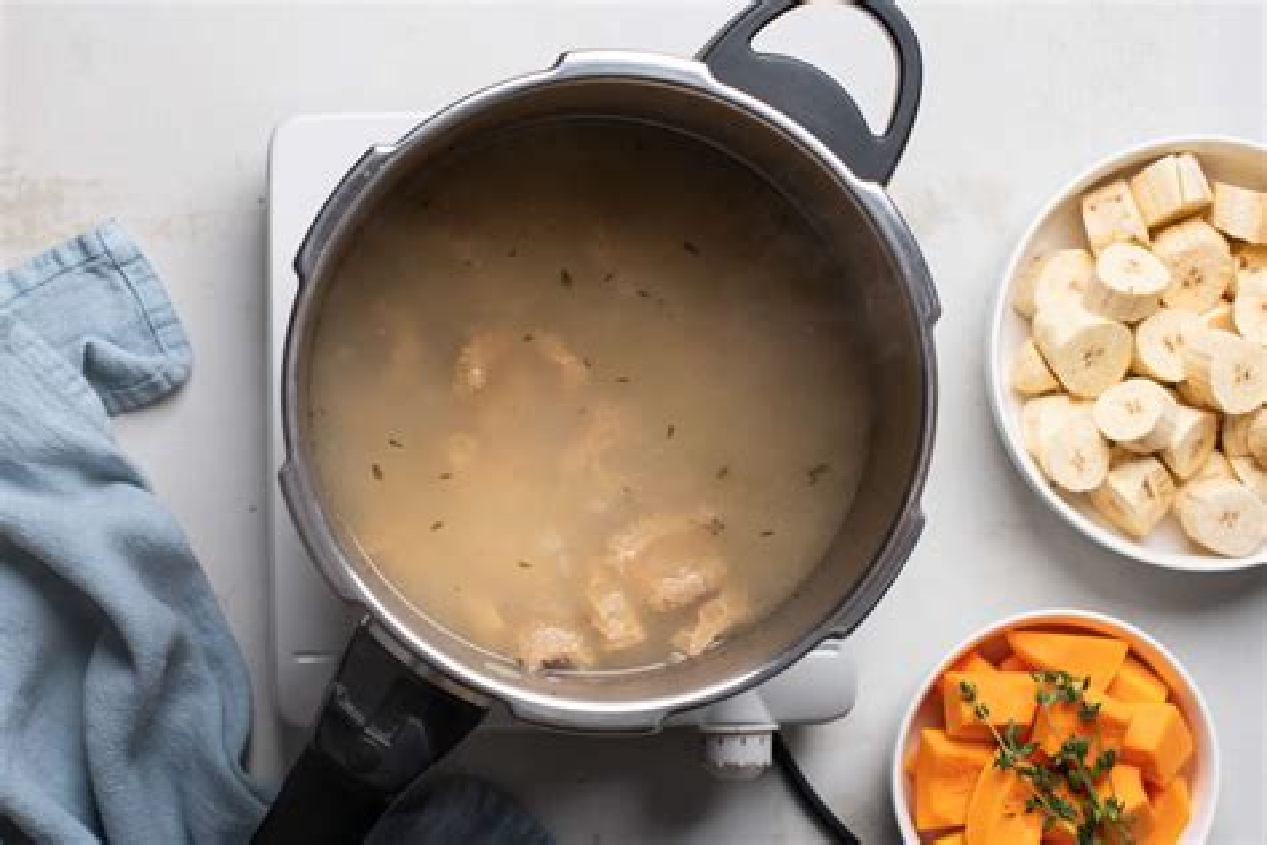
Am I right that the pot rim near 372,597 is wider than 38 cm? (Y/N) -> N.
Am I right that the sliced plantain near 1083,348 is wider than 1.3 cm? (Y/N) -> Y.
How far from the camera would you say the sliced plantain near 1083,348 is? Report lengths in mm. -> 1135
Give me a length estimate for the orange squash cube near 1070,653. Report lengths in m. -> 0.046
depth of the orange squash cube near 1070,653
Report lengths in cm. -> 114.1
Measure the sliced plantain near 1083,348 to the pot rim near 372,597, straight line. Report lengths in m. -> 0.319
